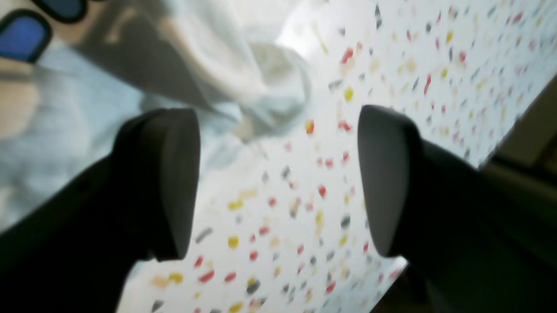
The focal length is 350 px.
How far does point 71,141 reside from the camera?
0.19 metres

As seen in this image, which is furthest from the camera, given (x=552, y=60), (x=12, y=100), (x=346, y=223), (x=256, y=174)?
(x=552, y=60)

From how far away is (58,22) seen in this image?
0.16 meters

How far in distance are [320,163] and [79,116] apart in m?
0.19

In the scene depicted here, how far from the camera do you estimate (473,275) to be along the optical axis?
0.07m

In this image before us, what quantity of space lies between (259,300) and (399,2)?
0.28 metres

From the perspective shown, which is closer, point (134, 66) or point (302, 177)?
point (134, 66)

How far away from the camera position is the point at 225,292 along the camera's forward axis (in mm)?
300

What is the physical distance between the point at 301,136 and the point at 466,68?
0.714ft

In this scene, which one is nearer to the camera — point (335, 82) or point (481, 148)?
point (335, 82)

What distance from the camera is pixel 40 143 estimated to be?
179mm

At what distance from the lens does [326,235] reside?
1.147 feet

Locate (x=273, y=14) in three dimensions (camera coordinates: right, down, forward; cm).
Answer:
(-0.3, -9.2, 22.4)

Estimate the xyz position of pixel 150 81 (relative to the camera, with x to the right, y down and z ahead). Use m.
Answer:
(-0.072, -0.042, 0.196)

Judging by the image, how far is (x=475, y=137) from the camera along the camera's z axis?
444 millimetres

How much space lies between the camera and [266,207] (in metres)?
0.29

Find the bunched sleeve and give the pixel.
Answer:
[274, 88]

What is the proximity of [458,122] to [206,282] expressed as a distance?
12.64 inches
